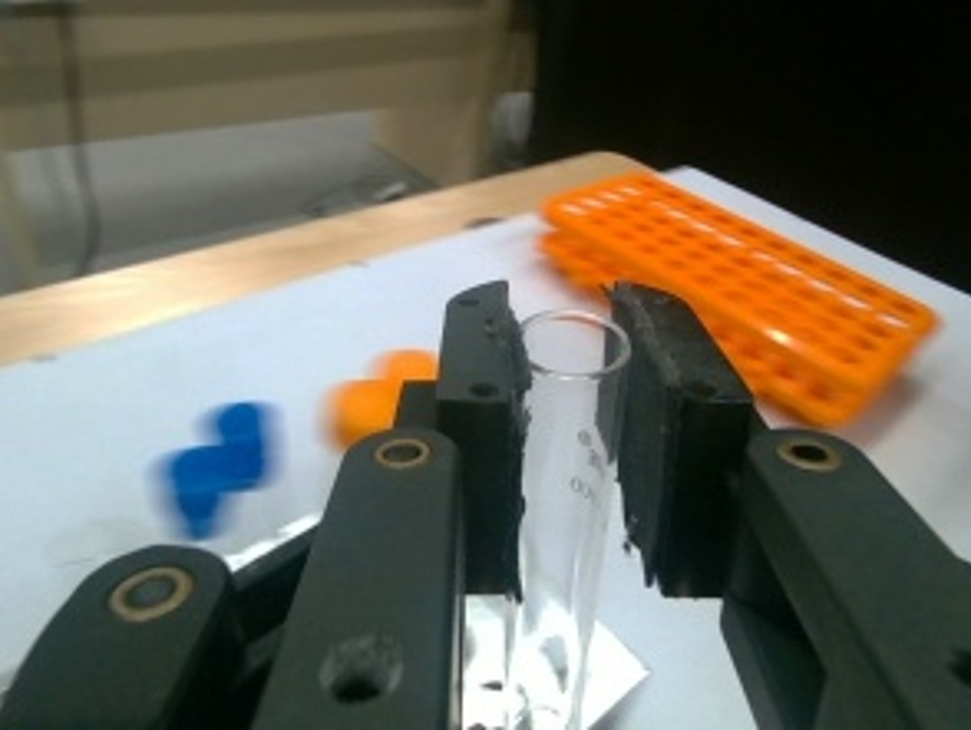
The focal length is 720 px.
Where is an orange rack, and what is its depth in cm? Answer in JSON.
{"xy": [817, 331], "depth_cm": 40.9}
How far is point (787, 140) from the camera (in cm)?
124.8
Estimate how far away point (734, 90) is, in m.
1.305
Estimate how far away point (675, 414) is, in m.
0.083
